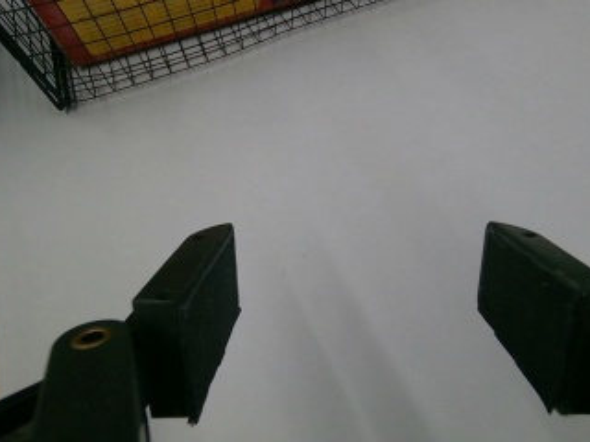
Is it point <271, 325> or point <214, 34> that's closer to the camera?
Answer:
point <271, 325>
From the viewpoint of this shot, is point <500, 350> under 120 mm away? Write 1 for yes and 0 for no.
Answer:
0
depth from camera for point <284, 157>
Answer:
about 240 mm
